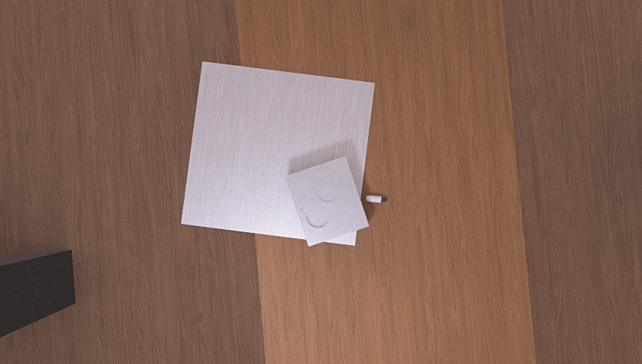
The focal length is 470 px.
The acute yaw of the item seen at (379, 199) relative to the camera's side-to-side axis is 5°.
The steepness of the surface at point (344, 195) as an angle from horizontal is 1°.
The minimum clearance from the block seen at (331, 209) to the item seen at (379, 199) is 1.5 centimeters.
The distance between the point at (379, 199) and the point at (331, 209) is 11.3 centimeters.
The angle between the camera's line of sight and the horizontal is 89°.
